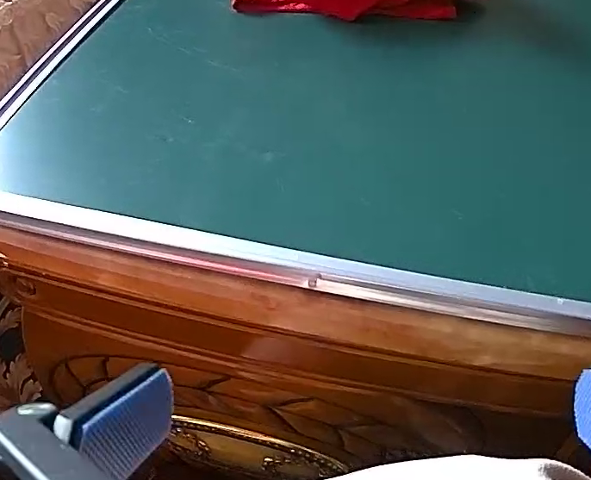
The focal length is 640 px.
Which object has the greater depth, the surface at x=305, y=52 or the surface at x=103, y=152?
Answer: the surface at x=305, y=52
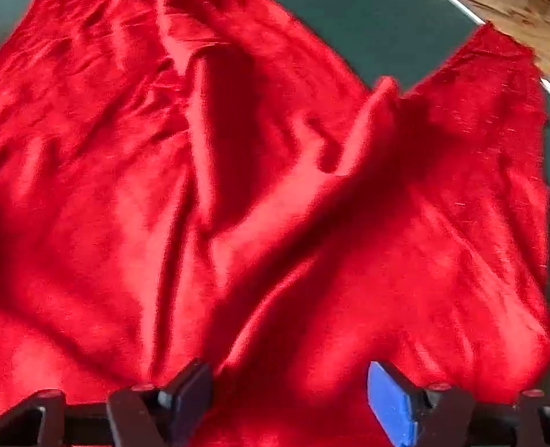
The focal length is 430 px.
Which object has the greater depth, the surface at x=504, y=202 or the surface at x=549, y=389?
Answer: the surface at x=504, y=202
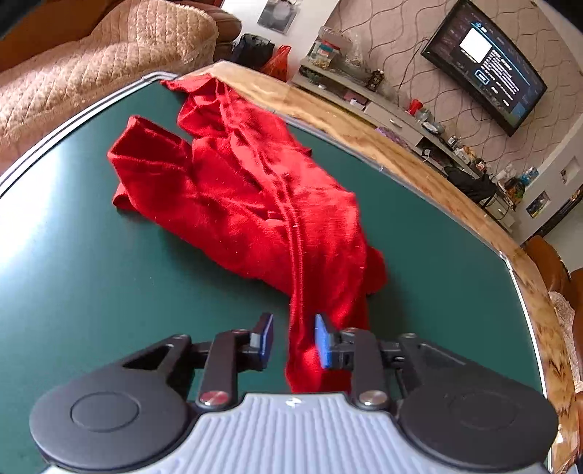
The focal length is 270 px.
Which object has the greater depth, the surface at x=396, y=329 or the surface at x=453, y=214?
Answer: the surface at x=453, y=214
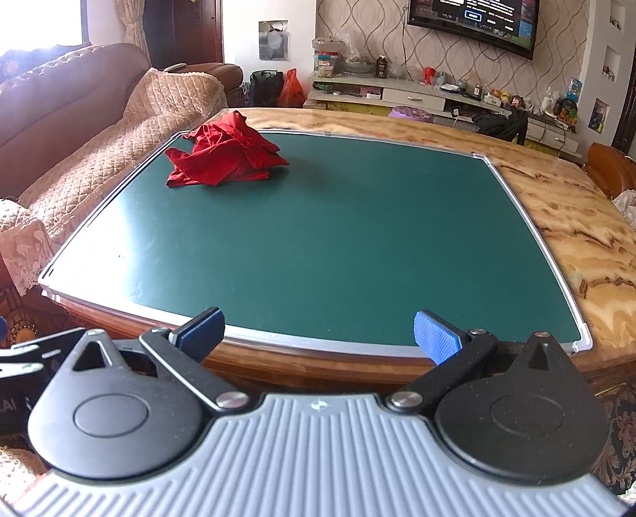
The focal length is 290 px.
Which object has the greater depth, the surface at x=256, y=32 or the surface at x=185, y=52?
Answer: the surface at x=185, y=52
